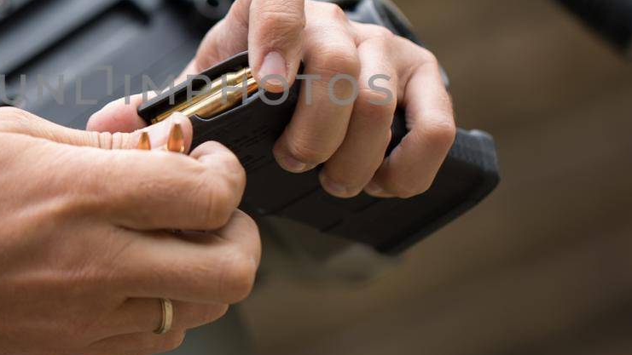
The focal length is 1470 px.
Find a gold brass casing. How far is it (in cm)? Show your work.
Location: (217, 96)
Edge pixels: (155, 122), (258, 80)
Apparent size = √((258 − 155)² + (122 − 80)²) = 111 px
Physical size ≈ 4.6 cm
Distance from the camera = focal length × physical size / apparent size = 1470 × 4.6 / 111 = 60.9 cm
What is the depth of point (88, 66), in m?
0.826
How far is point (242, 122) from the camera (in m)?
0.621
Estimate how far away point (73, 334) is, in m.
0.599
